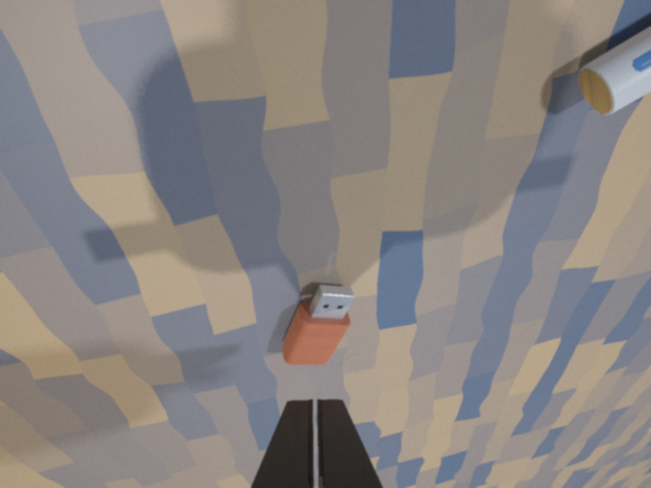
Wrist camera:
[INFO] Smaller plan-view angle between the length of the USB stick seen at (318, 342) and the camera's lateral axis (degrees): 70
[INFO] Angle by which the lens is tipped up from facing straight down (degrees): 44
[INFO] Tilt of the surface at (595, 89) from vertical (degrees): 0
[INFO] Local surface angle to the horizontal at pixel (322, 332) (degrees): 0
